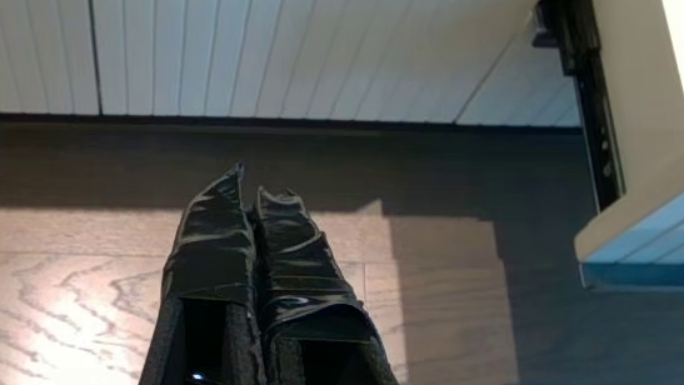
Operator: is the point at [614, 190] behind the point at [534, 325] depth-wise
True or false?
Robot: false
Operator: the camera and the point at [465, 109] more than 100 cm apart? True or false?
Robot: false
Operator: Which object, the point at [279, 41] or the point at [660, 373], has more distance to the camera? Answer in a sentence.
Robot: Of the point at [279, 41] and the point at [660, 373], the one farther from the camera is the point at [660, 373].
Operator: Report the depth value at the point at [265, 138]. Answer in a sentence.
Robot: From the lens, the point at [265, 138] is about 83.9 cm away.
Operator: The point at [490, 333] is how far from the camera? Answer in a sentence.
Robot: Along the camera's viewing axis, the point at [490, 333] is 80.4 cm out.
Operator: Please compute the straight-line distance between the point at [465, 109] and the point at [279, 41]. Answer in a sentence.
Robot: The Euclidean distance from the point at [465, 109] to the point at [279, 41] measures 19.0 cm.
